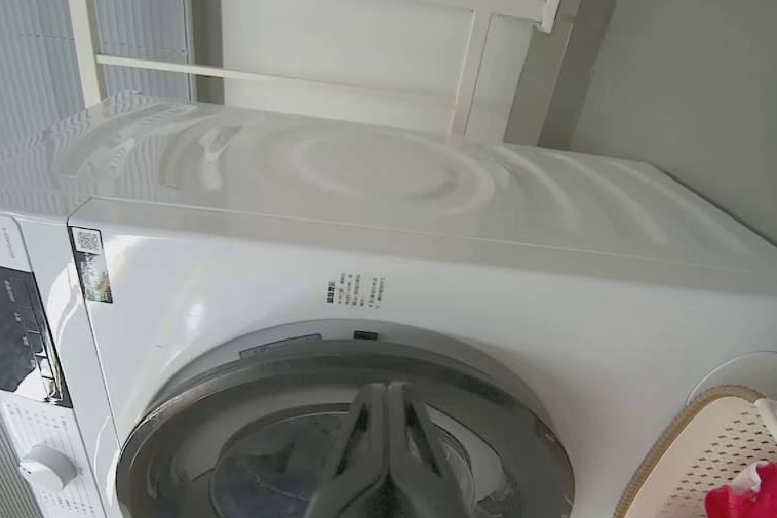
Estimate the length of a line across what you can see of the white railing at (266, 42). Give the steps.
Physical size ≈ 87.6 cm
Endpoints: (75, 42), (484, 42)
Apparent size = 484 − 75 = 409 px
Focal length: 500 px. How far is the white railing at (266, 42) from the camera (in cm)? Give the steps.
Distance from the camera = focal length × physical size ÷ apparent size = 500 × 87.6 ÷ 409 = 107.1 cm
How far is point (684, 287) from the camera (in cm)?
42.1
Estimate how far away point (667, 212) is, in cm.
57.4
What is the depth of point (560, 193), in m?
0.594
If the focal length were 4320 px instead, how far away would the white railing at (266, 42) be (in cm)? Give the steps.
Distance from the camera = focal length × physical size ÷ apparent size = 4320 × 87.6 ÷ 409 = 925.3 cm
